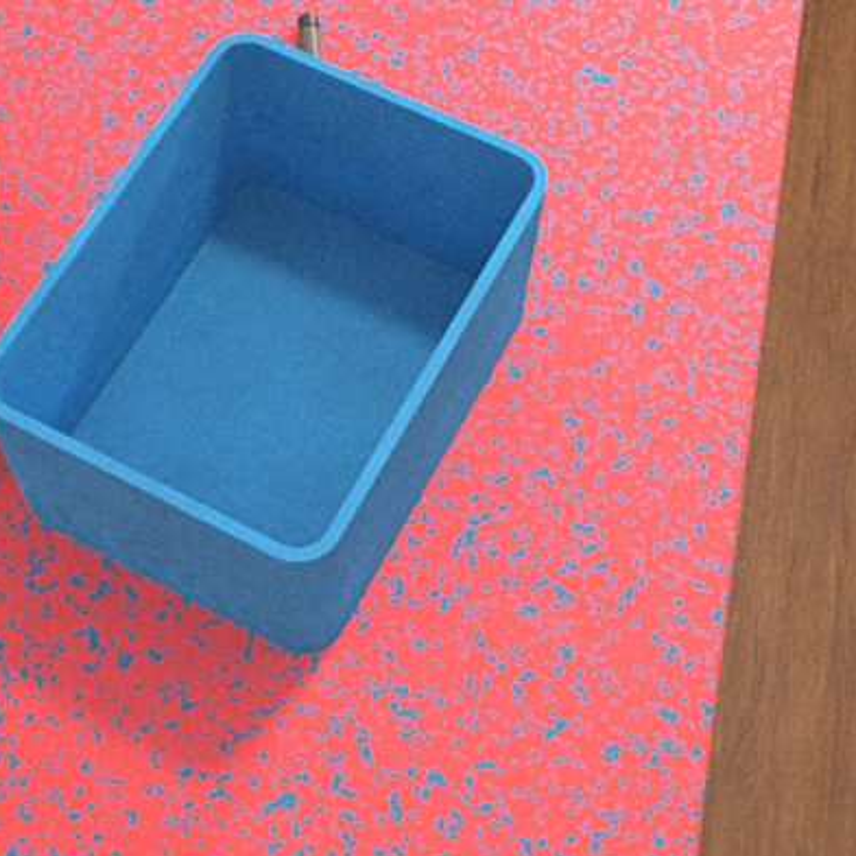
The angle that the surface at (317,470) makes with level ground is 0°.
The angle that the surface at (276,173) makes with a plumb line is 0°.
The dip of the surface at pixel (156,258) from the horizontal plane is 90°.
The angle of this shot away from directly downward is 28°.
